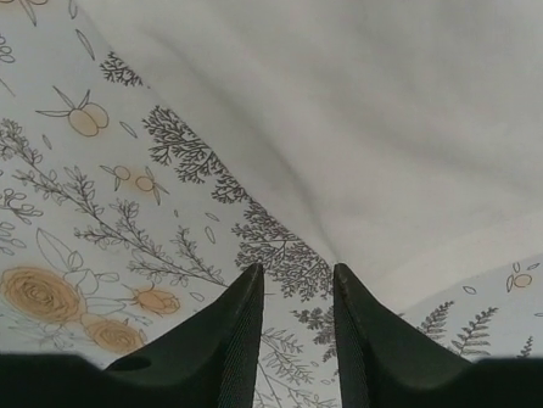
Q1. Find the distance between pixel (270, 283) and the camera.
A1. 21 cm

Q2. Between pixel (111, 197) and pixel (337, 16), which is further from where the shot was taken?
A2. Pixel (111, 197)

Q3. What's the range from the camera to pixel (280, 118)?
A3. 16 cm

Q4. Tell me how far into the scene pixel (251, 116) sits, measured from the camera.
A4. 16 cm

